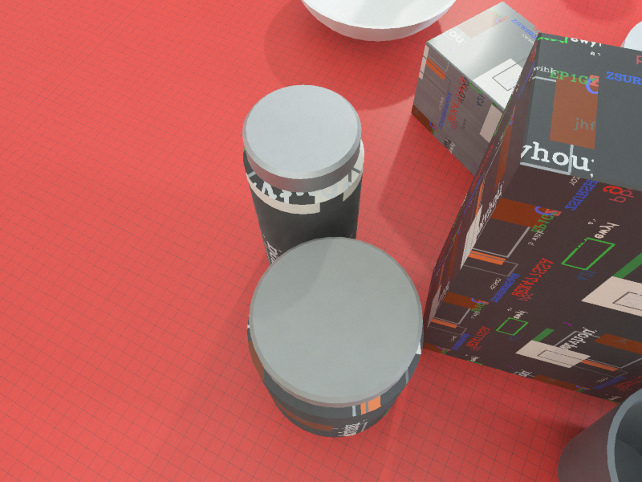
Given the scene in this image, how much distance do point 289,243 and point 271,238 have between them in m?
0.013

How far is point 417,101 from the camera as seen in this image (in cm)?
39.4

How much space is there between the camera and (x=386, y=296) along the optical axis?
231 millimetres

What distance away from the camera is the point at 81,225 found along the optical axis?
368mm

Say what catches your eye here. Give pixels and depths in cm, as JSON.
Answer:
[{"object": "jar", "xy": [303, 166], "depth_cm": 22.5}]

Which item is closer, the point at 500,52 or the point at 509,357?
the point at 509,357

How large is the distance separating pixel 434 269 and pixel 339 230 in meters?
0.095

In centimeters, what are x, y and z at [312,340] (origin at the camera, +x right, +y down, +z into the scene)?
(-0.4, 4.4, 22.2)

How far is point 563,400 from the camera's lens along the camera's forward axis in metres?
0.307

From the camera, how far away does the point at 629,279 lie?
184mm

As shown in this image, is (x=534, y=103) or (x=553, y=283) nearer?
(x=534, y=103)

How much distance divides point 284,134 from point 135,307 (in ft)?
0.583

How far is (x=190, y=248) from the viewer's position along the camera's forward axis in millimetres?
358

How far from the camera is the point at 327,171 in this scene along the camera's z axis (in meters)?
0.225

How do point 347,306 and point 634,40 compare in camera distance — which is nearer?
point 347,306

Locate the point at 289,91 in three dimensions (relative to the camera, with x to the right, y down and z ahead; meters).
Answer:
(-0.015, -0.072, 0.245)

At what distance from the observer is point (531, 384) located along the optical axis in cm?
31.2

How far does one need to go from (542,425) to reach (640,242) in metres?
0.178
